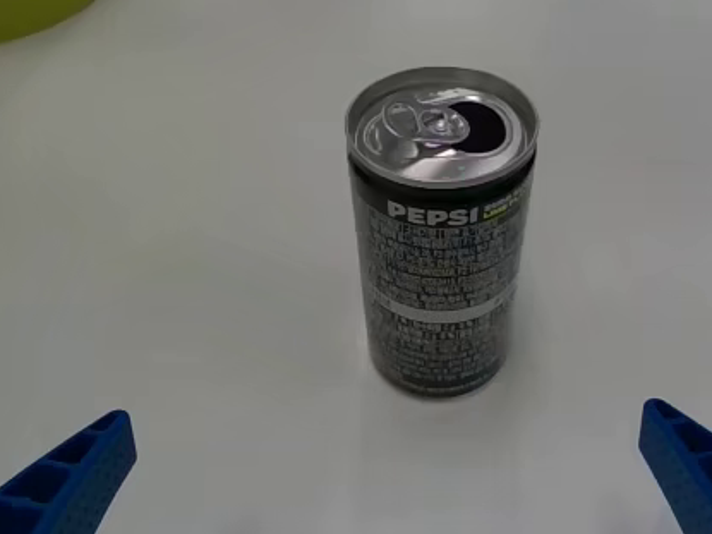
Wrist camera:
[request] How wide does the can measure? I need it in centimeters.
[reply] 4.7 centimeters
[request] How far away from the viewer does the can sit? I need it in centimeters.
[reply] 16.9 centimeters
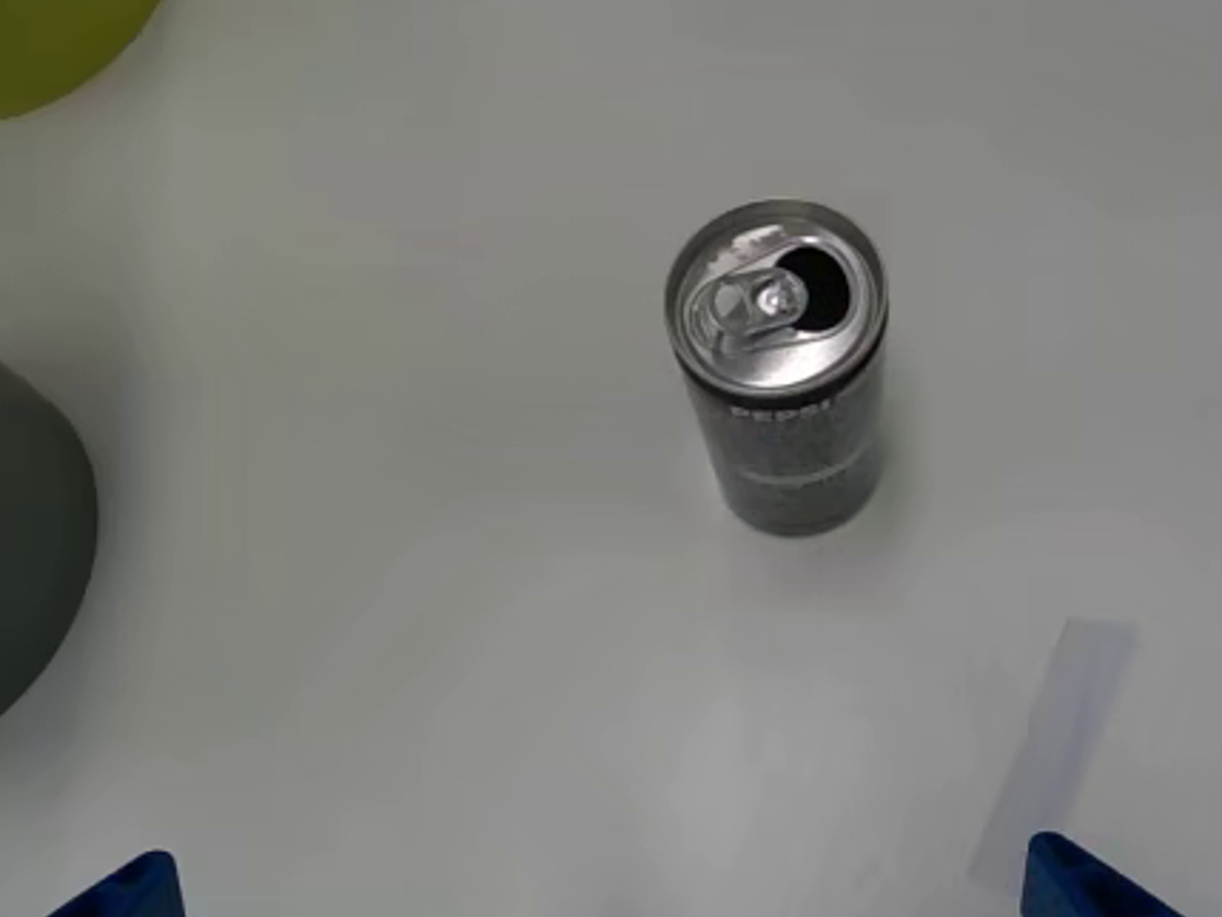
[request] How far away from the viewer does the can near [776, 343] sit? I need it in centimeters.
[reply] 26.0 centimeters
